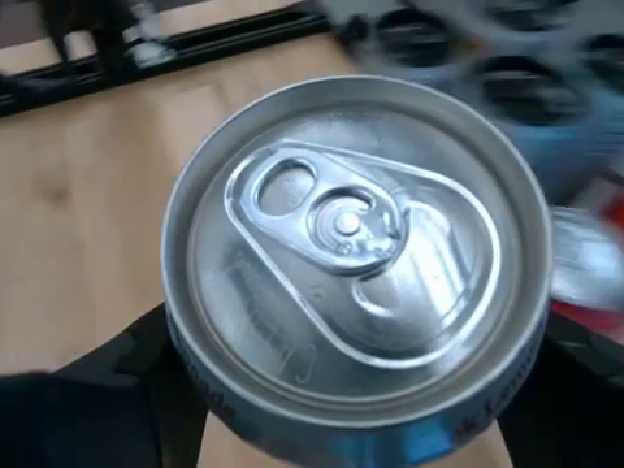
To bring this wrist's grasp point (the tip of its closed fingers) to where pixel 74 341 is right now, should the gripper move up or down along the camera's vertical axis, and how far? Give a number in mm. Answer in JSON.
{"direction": "down", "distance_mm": 95}

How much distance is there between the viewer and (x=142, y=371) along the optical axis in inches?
2.50

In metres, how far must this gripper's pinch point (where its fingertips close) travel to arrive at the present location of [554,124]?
0.164

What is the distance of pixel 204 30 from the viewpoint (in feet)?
2.481

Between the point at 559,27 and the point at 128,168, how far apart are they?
523mm

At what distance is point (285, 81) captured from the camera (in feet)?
2.285

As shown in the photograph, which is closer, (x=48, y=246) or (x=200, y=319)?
(x=200, y=319)

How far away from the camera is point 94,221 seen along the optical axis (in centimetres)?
53.1

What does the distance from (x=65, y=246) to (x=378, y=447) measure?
542 millimetres

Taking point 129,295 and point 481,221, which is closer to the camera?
point 481,221

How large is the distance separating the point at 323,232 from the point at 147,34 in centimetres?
74.4

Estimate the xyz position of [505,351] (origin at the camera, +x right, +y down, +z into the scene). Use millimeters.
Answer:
(29, 18, 65)

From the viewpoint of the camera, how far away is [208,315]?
0.238 ft

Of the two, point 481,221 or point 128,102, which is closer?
point 481,221

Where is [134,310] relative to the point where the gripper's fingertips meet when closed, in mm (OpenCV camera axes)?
(-205, 65, 354)

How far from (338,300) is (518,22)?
0.256 m

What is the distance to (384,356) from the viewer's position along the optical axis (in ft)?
0.219

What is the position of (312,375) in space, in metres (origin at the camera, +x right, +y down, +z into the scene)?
(0.000, 0.022, 0.067)

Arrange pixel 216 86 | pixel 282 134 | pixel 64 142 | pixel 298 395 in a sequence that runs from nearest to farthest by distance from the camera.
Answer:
pixel 298 395 → pixel 282 134 → pixel 64 142 → pixel 216 86

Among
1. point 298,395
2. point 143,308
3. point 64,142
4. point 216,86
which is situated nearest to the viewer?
point 298,395

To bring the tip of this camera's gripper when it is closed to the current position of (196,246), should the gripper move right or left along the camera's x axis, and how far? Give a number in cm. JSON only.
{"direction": "left", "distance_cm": 3.0}

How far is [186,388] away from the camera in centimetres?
8.1

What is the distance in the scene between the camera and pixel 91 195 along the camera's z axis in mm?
554

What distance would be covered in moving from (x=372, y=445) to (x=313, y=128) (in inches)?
2.34

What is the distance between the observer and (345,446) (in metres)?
0.064

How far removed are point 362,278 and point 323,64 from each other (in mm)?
716

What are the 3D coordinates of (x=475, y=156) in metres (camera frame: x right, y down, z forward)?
(0.032, -0.015, 0.082)
